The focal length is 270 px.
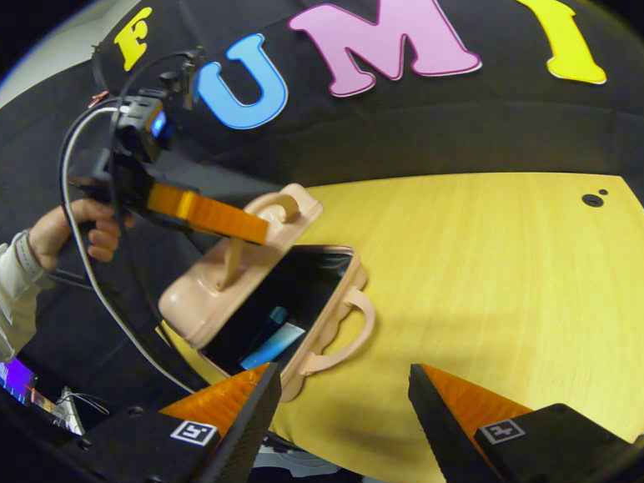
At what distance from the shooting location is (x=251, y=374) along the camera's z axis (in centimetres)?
12.5

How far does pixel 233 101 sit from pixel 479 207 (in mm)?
746

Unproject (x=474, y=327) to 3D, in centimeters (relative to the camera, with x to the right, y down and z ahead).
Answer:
(21.4, 13.6, 31.6)

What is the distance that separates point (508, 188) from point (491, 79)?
0.970 ft

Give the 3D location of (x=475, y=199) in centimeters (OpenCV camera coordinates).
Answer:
(34.6, -11.2, 53.3)

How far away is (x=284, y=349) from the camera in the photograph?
428 millimetres

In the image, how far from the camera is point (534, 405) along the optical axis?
0.181 metres

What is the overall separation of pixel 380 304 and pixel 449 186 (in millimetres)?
405

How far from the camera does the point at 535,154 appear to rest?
1.506ft

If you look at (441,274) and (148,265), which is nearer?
(441,274)

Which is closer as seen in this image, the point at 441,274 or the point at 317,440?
the point at 317,440

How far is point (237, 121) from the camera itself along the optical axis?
0.738 m

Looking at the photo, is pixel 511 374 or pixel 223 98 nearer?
pixel 511 374

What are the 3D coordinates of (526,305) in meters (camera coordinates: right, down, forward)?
(0.297, 0.103, 0.295)

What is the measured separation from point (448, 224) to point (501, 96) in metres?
0.362

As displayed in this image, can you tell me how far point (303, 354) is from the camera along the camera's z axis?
0.337 meters

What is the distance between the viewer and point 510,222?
43.5 cm

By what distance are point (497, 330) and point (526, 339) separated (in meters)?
0.048

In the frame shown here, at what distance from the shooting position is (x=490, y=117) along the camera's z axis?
453 millimetres

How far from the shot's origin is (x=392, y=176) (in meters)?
0.742

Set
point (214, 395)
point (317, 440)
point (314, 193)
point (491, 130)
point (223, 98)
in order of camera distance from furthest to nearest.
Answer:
1. point (314, 193)
2. point (223, 98)
3. point (491, 130)
4. point (317, 440)
5. point (214, 395)

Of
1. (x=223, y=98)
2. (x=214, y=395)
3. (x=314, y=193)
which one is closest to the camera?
(x=214, y=395)

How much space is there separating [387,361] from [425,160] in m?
0.567
